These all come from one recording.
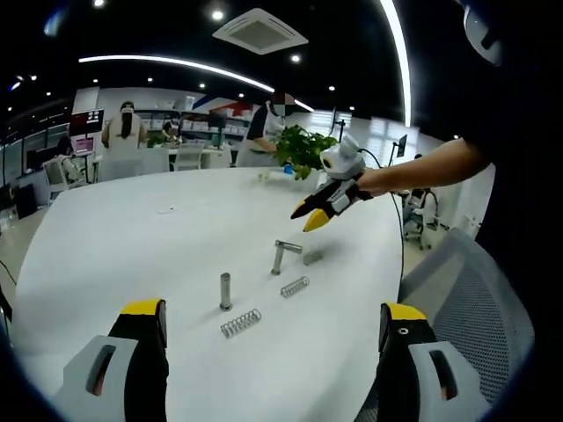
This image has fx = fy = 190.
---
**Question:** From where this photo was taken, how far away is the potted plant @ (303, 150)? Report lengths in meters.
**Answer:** 0.846 m.

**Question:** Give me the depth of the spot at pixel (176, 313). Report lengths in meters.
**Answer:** 0.191 m.

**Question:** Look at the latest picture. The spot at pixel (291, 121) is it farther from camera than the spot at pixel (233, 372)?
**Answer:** Yes.

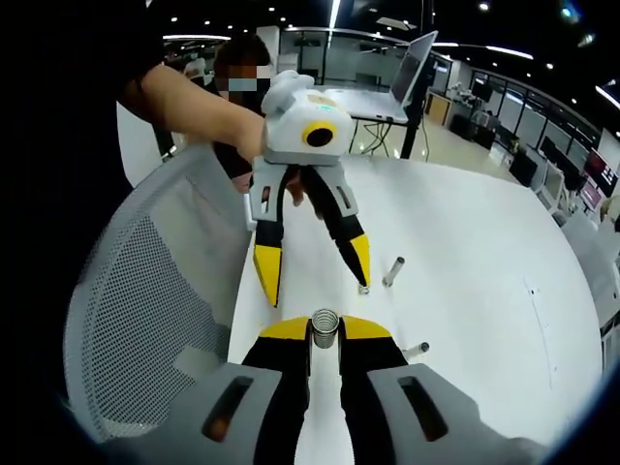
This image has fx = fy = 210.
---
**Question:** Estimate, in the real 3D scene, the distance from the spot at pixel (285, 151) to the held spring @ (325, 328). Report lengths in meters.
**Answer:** 0.139 m.

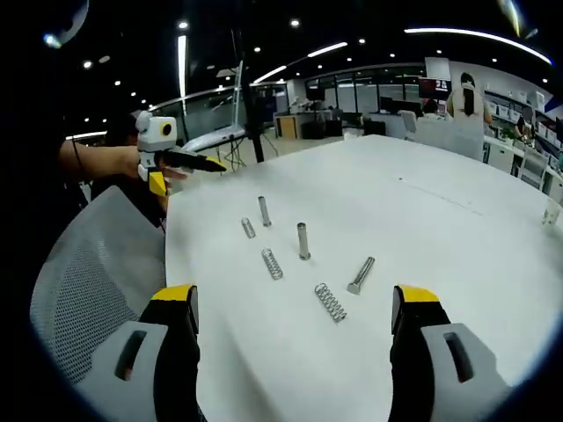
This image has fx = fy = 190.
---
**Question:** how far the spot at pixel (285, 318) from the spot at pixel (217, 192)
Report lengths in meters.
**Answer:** 0.448 m.

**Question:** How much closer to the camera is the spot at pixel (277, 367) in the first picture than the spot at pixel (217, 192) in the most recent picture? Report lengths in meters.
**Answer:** 0.389 m.

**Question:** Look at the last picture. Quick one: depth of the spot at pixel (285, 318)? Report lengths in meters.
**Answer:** 0.186 m.

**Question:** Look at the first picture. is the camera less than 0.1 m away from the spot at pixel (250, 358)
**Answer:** No.

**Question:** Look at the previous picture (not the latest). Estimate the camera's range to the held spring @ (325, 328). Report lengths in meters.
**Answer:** 0.111 m.

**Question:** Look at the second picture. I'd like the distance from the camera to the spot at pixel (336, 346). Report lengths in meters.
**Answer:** 0.220 m.

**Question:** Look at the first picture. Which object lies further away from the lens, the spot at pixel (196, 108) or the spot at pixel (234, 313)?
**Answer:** The spot at pixel (196, 108).

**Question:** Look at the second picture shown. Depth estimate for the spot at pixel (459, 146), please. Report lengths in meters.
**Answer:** 3.129 m.

